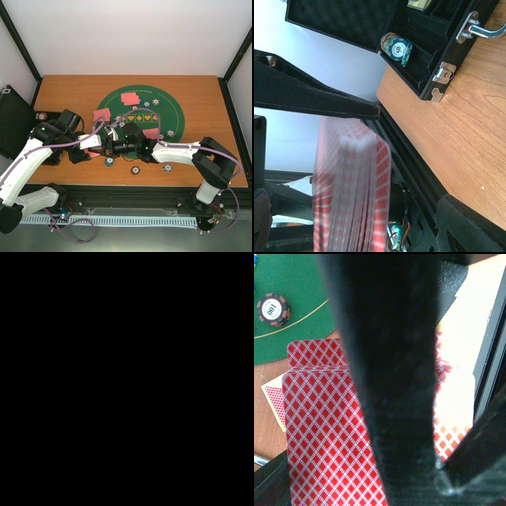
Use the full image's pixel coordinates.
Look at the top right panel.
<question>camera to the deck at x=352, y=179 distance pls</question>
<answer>about 6.5 centimetres</answer>
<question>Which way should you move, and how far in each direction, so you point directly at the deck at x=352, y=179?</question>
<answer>left: 0.1 centimetres, up: 3.0 centimetres</answer>
